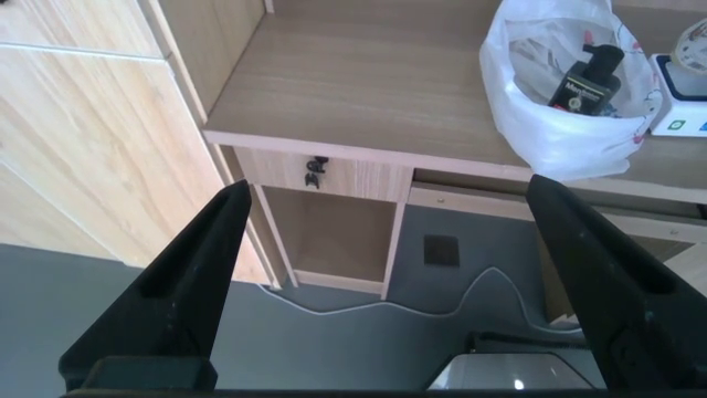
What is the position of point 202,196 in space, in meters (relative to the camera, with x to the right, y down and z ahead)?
(-0.281, -0.023, 0.699)

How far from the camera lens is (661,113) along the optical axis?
516mm

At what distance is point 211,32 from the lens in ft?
1.73

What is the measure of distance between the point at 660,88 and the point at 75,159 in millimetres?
950

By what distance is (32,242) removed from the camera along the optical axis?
107.4 centimetres

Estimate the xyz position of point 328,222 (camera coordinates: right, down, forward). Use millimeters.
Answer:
(-66, 44, 1118)

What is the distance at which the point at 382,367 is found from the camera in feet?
3.33

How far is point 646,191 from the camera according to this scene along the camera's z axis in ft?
1.64

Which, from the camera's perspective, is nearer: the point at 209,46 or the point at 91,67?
the point at 91,67

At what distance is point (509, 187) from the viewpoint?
0.60 metres

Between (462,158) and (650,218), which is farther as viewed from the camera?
(650,218)

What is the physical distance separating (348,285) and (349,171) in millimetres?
582

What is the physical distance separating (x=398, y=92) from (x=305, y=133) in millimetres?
169

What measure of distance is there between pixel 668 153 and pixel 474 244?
73.1 cm

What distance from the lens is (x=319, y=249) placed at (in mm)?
1070

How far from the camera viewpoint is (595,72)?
17.65 inches

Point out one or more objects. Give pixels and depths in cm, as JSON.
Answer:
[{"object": "bag", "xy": [558, 94], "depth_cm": 49.2}]

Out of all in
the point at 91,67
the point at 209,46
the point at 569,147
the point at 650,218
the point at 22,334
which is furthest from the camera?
the point at 22,334
